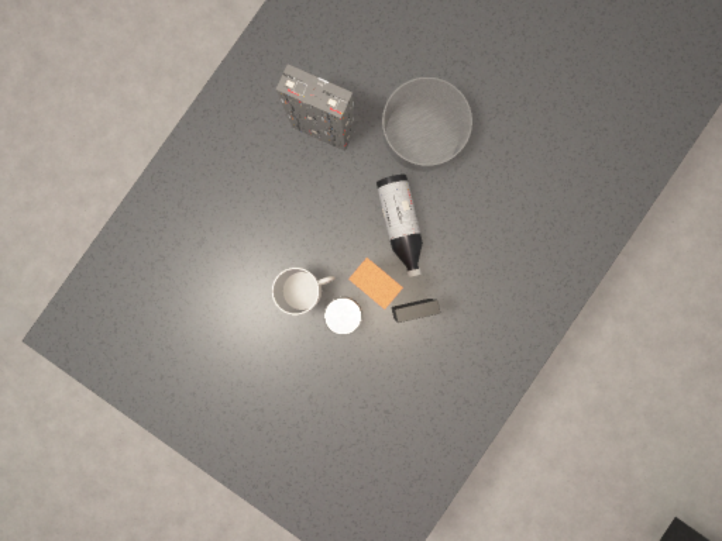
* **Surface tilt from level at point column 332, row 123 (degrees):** 90
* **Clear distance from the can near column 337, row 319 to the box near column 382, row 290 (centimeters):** 2.8
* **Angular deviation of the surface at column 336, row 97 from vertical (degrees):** 90
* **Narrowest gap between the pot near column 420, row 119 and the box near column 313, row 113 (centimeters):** 5.9
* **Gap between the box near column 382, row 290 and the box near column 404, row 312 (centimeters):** 2.1
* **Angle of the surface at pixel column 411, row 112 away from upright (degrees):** 90
